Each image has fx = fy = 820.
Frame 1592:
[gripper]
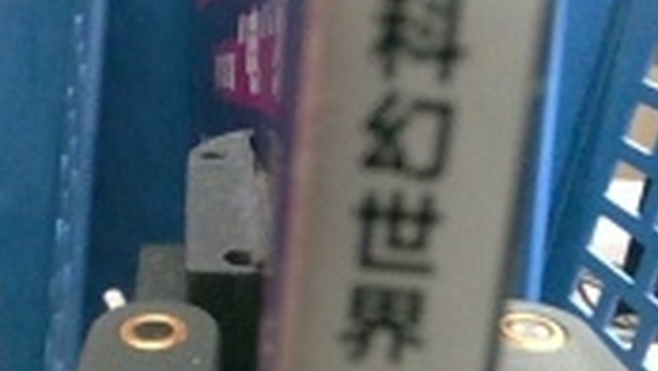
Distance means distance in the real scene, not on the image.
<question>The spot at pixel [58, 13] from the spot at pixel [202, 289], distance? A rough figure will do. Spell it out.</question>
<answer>six inches</answer>
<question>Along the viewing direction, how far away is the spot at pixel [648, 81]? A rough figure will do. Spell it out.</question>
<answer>ten inches</answer>
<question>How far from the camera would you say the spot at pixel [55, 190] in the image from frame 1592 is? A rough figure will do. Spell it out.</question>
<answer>nine inches</answer>
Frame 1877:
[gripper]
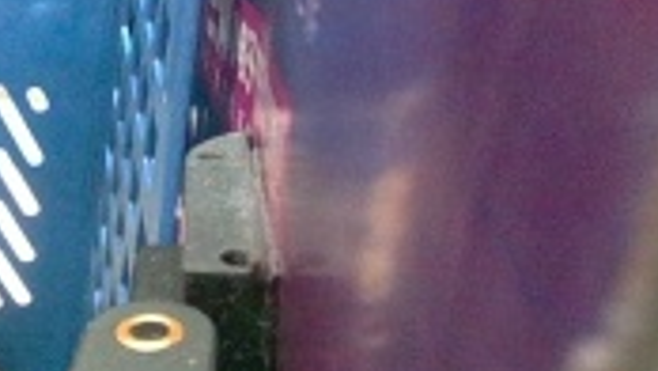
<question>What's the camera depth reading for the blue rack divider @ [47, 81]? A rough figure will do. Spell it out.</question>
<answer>nine inches</answer>
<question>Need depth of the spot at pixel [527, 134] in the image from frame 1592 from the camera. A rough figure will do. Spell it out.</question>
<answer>two inches</answer>
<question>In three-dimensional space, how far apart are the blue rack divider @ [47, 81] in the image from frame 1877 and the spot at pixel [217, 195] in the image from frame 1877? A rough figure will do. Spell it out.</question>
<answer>six inches</answer>
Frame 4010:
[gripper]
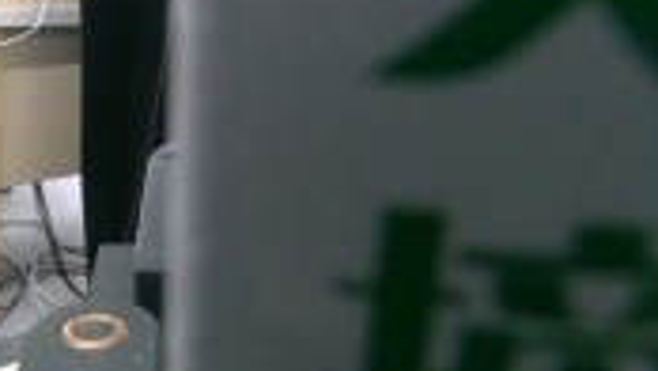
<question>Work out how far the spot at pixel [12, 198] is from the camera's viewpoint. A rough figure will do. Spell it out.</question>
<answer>eighty-seven inches</answer>
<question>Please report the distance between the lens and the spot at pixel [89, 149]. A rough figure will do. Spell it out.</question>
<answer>sixty-two inches</answer>
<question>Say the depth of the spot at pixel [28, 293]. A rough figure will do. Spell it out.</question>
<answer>seventy-six inches</answer>
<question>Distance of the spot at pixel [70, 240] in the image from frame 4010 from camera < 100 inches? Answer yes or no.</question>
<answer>yes</answer>
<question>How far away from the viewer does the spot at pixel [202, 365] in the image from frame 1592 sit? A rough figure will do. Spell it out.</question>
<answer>three inches</answer>
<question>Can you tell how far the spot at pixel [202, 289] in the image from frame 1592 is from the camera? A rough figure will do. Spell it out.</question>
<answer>three inches</answer>
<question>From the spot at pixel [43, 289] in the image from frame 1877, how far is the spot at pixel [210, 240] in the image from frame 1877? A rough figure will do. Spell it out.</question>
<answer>eight inches</answer>
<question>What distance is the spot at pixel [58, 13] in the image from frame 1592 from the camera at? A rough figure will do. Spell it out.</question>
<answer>eight inches</answer>
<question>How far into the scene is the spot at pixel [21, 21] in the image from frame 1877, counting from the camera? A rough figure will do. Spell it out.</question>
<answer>nine inches</answer>
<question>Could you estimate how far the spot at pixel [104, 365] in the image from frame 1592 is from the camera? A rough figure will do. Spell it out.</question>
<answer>three inches</answer>
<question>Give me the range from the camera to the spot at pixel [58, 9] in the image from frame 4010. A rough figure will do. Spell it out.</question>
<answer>sixty-five inches</answer>
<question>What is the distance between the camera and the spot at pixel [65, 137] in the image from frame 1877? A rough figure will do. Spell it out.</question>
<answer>ten inches</answer>
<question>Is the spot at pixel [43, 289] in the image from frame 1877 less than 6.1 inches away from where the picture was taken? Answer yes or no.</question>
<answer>no</answer>
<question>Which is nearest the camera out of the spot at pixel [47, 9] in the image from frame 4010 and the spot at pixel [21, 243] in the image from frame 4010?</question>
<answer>the spot at pixel [47, 9] in the image from frame 4010</answer>
